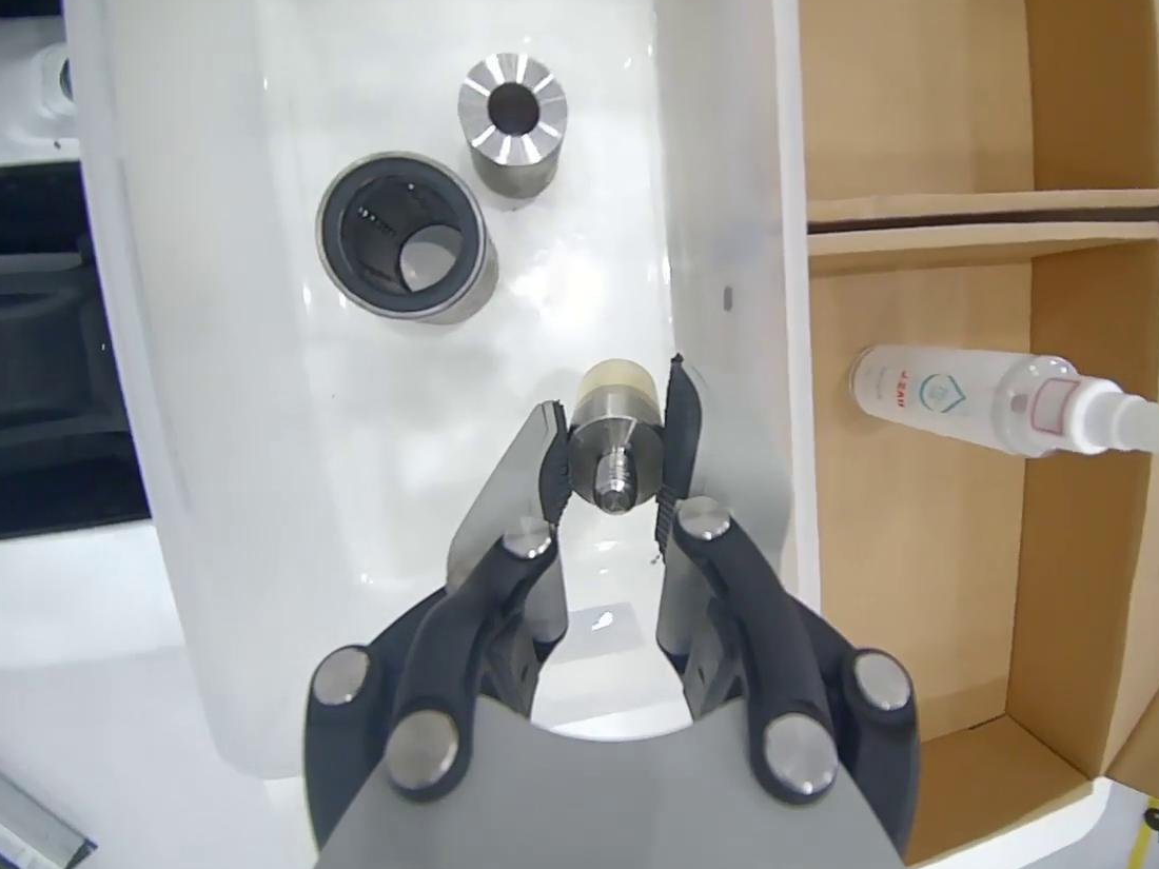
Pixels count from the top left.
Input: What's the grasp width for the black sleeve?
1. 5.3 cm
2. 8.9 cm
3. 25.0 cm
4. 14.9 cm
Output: 1
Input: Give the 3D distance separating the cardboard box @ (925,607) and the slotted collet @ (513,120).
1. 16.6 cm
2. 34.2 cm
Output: 2
